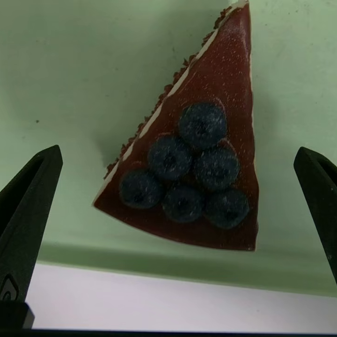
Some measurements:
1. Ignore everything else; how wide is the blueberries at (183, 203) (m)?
0.014
